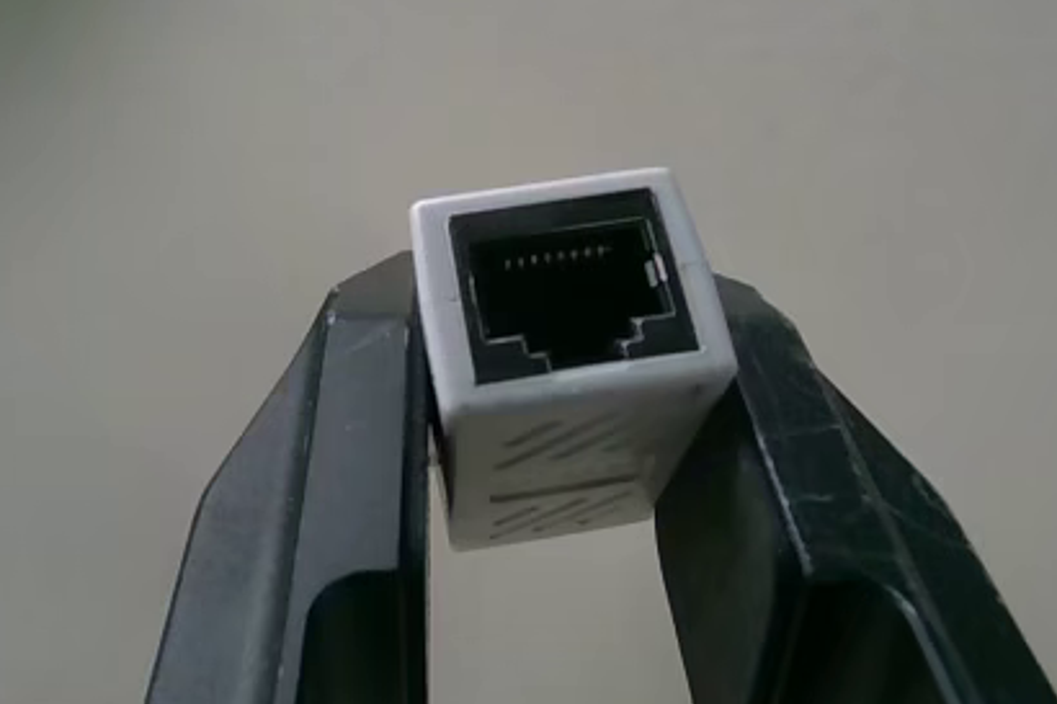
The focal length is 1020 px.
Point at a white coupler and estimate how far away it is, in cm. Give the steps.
Pixel: (563, 362)
Opposite edges: (431, 375), (724, 335)
Size in the image = √((724 - 431)² + (375 - 335)²) = 296 px
Real size ≈ 2.1 cm
Distance = focal length · real size / size in the image = 1020 · 2.1 / 296 = 7.2 cm
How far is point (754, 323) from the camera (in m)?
0.077
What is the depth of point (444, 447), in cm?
7.4
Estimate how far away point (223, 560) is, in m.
0.061
